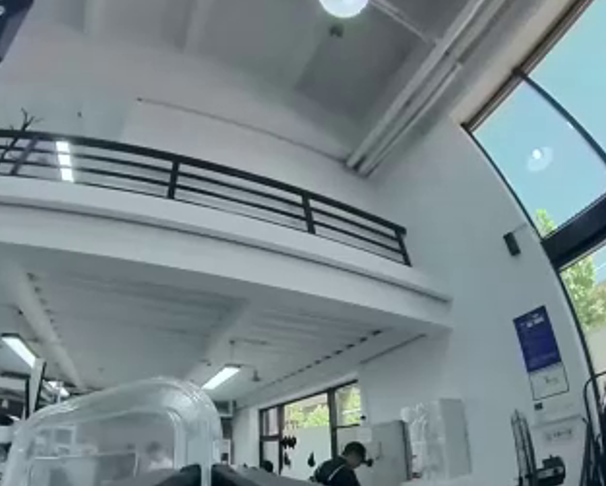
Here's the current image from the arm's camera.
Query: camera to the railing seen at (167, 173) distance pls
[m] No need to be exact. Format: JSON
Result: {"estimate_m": 2.59}
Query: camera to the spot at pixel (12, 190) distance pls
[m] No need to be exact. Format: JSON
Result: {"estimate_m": 1.42}
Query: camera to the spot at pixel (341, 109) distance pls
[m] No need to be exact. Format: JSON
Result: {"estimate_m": 5.07}
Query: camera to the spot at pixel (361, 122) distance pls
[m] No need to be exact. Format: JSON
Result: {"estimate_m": 5.27}
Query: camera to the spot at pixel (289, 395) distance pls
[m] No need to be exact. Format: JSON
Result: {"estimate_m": 5.13}
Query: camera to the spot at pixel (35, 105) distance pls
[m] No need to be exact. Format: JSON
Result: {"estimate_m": 3.60}
